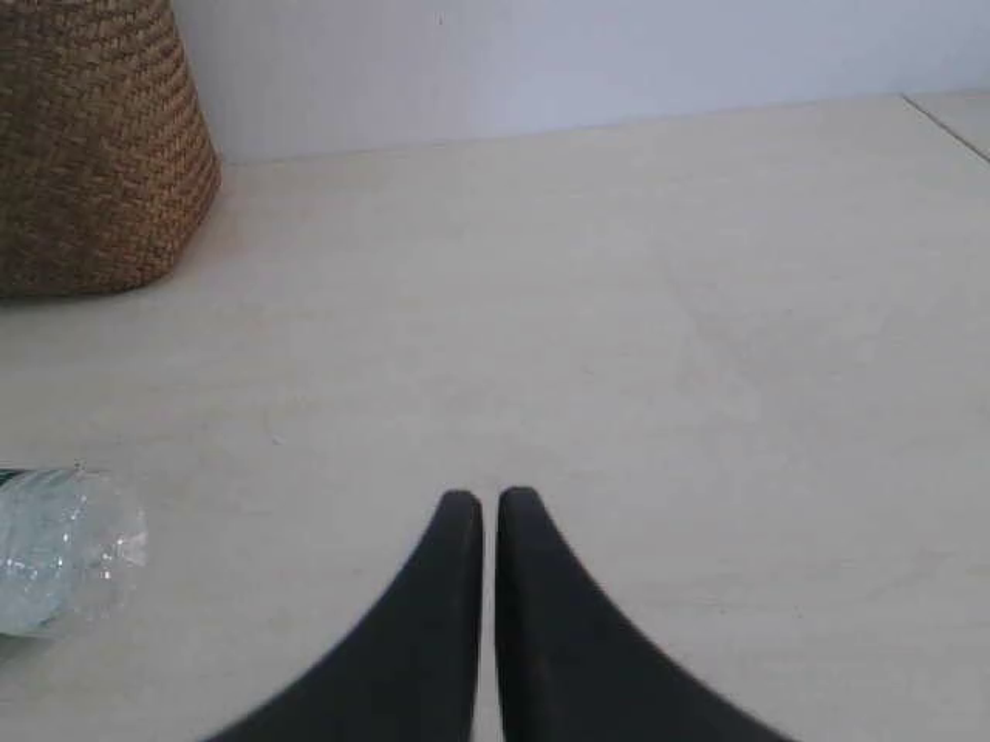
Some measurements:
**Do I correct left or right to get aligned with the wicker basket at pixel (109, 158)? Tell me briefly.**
Left, no doubt.

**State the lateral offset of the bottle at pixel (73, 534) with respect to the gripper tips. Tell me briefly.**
Probably 6.2 inches to the left.

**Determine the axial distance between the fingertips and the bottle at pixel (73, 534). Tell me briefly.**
5.9 inches or so.

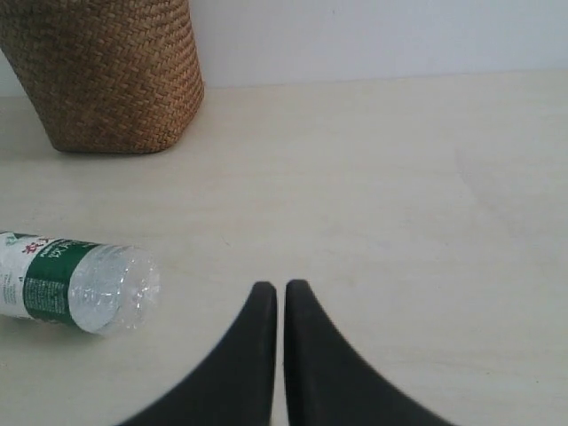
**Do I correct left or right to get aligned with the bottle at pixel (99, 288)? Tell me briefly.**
Left, no doubt.

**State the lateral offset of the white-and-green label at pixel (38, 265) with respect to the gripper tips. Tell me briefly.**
Probably 6.3 inches to the left.

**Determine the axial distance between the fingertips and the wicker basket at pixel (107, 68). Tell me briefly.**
14.7 inches or so.

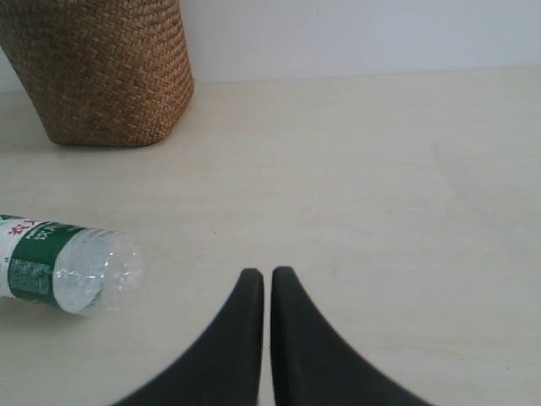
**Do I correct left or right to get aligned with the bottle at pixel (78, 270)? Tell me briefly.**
Left, no doubt.

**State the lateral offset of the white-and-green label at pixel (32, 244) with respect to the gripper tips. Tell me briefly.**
Probably 6.3 inches to the left.

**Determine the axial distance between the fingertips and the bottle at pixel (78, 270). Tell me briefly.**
5.9 inches or so.

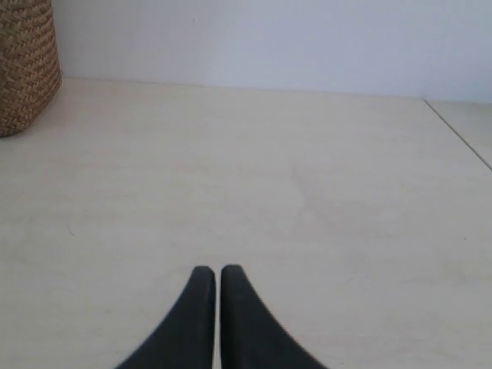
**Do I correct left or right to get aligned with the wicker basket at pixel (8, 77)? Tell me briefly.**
Left, no doubt.

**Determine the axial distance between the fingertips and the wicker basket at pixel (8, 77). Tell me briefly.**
14.6 inches or so.

